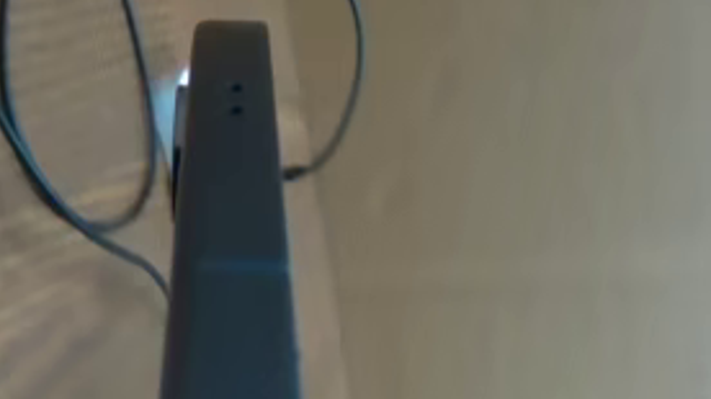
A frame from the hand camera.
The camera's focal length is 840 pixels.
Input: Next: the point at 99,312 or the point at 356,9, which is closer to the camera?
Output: The point at 99,312.
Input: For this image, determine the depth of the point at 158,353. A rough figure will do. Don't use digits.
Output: Fifty centimetres.
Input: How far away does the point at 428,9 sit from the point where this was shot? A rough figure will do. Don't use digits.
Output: Ninety-two centimetres.
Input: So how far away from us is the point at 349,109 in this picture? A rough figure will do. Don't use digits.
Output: Ninety-six centimetres.
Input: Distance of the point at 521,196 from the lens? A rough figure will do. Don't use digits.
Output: Ninety-five centimetres.
